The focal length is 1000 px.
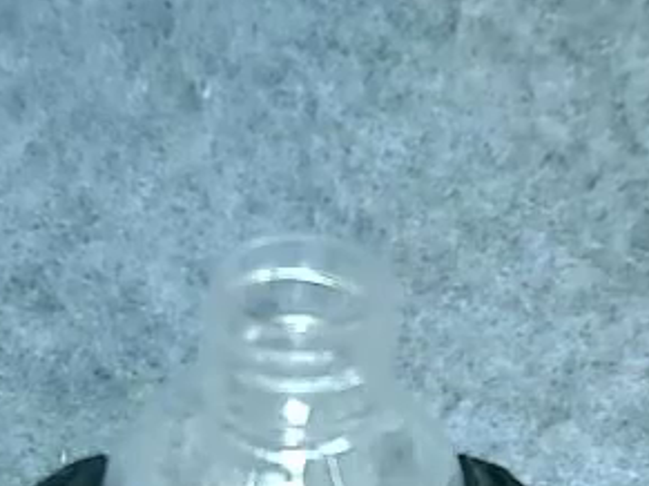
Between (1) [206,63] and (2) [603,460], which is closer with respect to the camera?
(1) [206,63]

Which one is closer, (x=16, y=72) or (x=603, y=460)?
(x=16, y=72)

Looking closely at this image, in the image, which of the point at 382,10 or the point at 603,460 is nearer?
the point at 382,10

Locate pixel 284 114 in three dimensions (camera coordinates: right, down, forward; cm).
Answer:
(-0.6, -2.0, 16.2)

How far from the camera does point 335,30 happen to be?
0.519 feet

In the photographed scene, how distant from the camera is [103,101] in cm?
16.1

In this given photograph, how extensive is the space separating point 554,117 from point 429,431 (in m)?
0.058

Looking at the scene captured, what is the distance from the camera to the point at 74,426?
0.180 meters

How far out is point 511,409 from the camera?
17.9 centimetres

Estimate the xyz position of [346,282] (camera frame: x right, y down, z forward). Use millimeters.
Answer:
(4, 7, 167)

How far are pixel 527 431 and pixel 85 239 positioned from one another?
0.280 ft

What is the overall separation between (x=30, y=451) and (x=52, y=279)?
0.034 m

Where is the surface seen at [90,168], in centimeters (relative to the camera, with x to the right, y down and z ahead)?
(-3.8, -1.2, 16.5)

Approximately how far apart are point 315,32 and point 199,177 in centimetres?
3.0

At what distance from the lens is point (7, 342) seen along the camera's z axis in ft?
0.572

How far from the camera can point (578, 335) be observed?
0.175 metres

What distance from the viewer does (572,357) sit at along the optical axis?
0.176 m

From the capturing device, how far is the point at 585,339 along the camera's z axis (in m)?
0.175

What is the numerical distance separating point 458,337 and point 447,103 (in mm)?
41

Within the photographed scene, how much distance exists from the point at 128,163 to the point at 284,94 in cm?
2.8

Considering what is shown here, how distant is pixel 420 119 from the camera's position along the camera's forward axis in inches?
6.41
